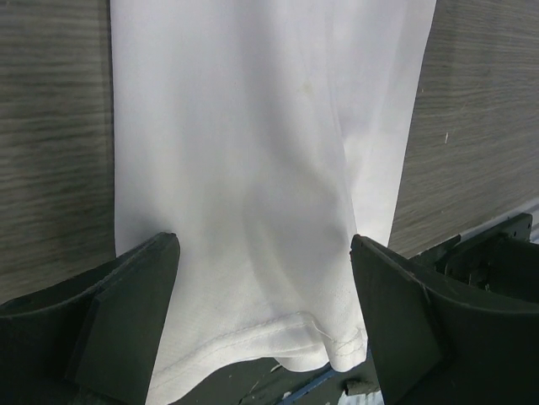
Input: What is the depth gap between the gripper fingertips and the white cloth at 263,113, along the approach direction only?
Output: 2.1 in
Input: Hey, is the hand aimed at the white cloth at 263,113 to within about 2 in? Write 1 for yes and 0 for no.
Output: 1
